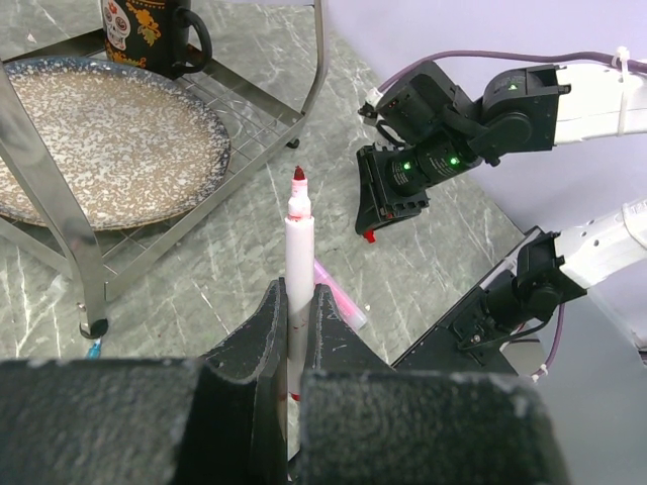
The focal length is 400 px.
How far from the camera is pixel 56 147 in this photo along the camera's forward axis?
0.402 m

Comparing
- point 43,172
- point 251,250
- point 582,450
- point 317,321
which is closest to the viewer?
point 317,321

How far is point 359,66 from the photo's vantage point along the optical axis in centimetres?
85.3

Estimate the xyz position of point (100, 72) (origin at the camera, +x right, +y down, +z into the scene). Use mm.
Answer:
(-276, -216, 488)

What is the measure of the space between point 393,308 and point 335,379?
510 millimetres

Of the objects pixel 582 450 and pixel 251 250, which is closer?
pixel 251 250

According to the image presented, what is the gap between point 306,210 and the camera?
0.116 m

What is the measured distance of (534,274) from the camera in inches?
19.40

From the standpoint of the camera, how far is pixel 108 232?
40.1cm

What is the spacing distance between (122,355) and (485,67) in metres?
0.769

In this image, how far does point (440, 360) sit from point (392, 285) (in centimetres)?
11.5

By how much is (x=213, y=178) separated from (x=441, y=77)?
10.22 inches

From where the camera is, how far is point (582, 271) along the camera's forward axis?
0.461m

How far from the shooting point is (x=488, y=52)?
67.4cm

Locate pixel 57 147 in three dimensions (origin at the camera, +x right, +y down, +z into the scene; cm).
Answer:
(-27.3, -10.1, 40.3)

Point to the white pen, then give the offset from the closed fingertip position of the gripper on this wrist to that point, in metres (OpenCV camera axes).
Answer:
(299, 243), offset (-0.001, -0.018, -0.031)

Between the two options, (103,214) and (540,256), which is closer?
(103,214)

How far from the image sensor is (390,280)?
55.4 centimetres
